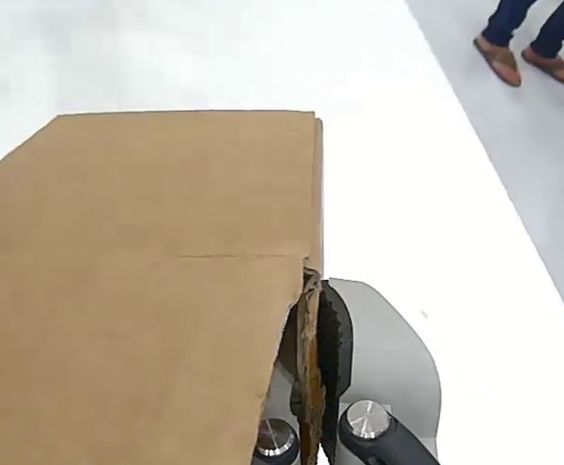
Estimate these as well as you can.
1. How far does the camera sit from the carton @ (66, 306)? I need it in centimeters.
7.9
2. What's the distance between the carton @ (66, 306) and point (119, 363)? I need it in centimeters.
1.7
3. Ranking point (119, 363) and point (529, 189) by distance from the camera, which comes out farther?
point (529, 189)
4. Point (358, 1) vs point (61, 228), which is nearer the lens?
point (61, 228)
